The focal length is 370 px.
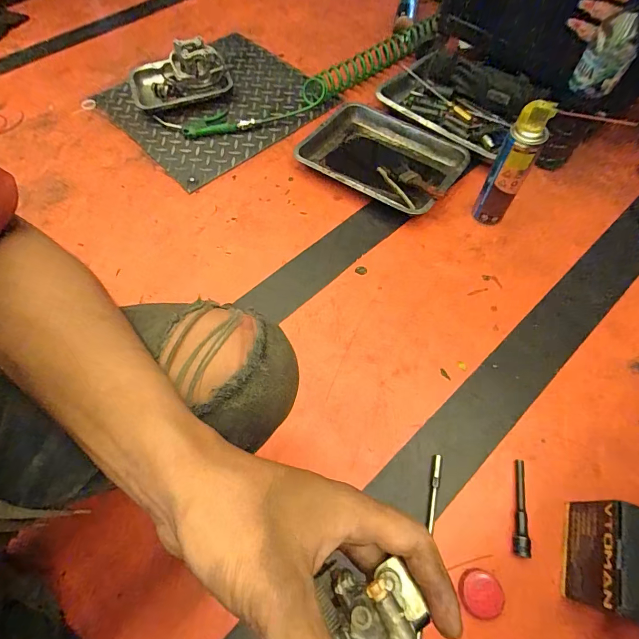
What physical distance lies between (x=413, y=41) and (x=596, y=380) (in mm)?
1165

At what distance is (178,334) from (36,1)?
1.912 m

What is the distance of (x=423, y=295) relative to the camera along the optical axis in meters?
0.730

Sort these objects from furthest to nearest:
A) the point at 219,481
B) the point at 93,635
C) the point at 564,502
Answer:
the point at 564,502 → the point at 93,635 → the point at 219,481

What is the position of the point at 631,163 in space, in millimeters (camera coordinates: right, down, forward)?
(767, -384, 905)

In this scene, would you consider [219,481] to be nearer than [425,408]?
Yes

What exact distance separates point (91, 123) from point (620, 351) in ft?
4.557

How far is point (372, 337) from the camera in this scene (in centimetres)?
68.4

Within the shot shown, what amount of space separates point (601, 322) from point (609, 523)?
0.390m

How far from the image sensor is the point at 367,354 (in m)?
0.665

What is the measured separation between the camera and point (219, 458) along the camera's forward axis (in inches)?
6.70

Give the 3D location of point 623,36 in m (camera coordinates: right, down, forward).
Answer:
(0.558, -0.520, 0.676)

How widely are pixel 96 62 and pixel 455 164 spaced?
1.176 meters

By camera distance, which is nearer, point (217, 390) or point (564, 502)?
point (217, 390)

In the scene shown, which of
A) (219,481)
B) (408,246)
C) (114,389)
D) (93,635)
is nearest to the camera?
(219,481)

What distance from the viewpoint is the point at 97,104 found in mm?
1066

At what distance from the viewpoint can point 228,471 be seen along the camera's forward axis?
0.166 meters

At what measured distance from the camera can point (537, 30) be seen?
2.808 ft

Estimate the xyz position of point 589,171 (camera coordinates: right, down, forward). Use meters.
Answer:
(0.667, -0.365, 0.909)

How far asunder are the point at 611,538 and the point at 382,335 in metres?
0.409

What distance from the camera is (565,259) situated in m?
0.775

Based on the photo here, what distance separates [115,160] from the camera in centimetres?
96.6

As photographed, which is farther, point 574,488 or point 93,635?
point 574,488
